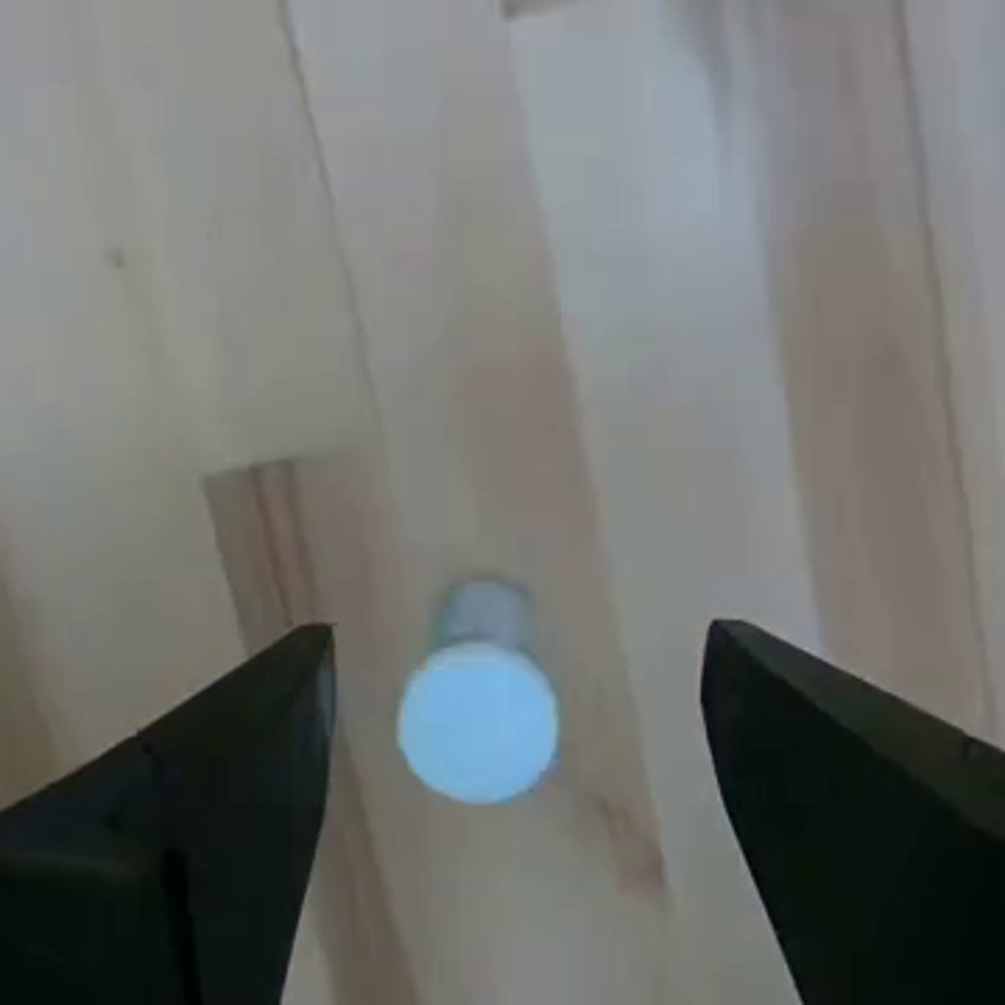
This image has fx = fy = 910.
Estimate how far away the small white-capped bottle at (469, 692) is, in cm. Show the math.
True span ≈ 2.5 cm
Edge pixels: (403, 692), (554, 692)
Span in the image = 554 - 403 = 151 px
Depth = focal length · true span / span in the image = 910 · 2.5 / 151 = 15.1 cm
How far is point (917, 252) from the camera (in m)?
0.189
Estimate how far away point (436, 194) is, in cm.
19.4
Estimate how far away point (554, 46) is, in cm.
18.8
